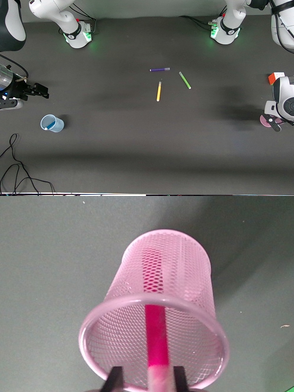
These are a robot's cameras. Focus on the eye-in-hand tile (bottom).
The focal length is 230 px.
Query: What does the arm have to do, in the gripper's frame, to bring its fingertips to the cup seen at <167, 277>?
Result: Roughly 0.5in to the right, 3.1in up and 0.9in back.
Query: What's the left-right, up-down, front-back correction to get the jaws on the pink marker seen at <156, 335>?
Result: Move the gripper 0.3in to the right, 1.7in up and 0.4in back.
